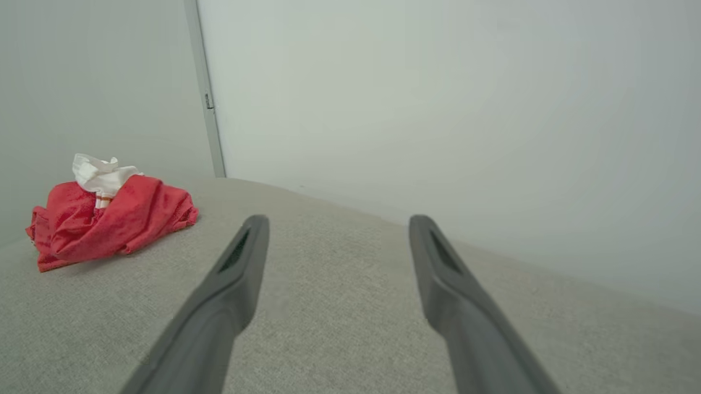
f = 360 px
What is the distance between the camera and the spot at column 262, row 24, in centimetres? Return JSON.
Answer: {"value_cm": 71.5}
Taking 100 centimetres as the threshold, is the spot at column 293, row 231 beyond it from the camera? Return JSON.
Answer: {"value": false}
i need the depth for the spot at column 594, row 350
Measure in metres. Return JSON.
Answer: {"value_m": 0.275}
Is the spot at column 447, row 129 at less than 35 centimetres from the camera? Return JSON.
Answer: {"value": false}
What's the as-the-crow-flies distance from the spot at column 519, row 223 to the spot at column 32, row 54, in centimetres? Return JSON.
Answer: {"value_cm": 84.5}
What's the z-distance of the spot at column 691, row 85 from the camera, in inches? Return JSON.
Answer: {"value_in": 15.6}
